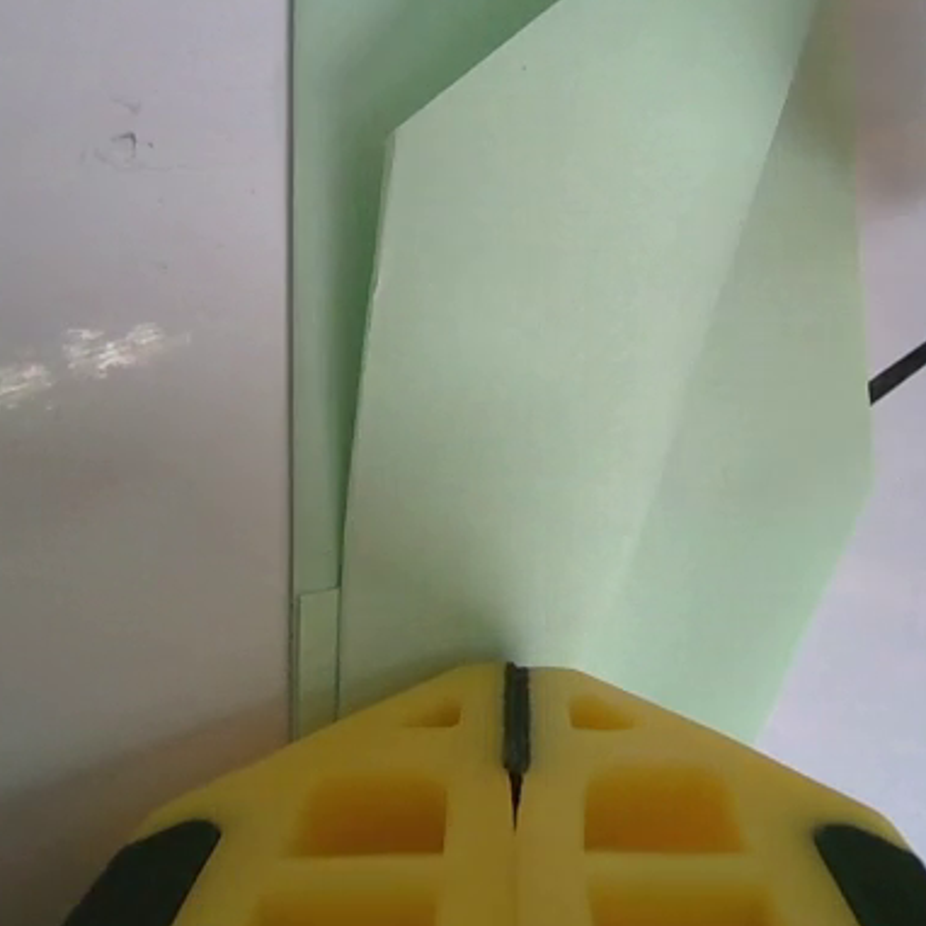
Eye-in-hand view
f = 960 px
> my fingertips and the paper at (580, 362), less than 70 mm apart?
Yes
